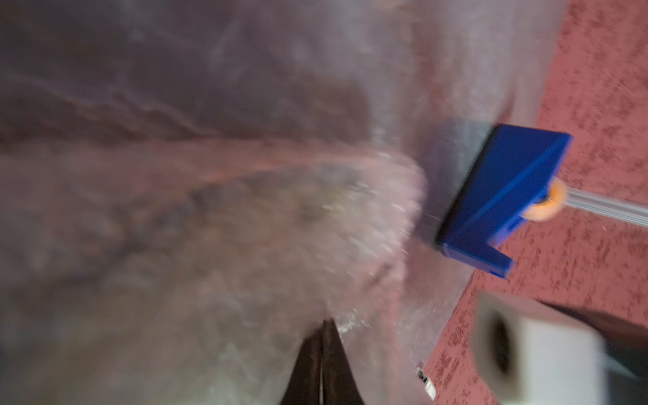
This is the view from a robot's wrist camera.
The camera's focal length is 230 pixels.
Tell me the distance from the viewpoint to the blue tape dispenser @ column 501, row 196. Tell me briefly.
I'd say 9.2 inches.
In which lateral direction, left or right, does the blue tape dispenser @ column 501, row 196 sit relative to the gripper? Tell me briefly.
Should be right.
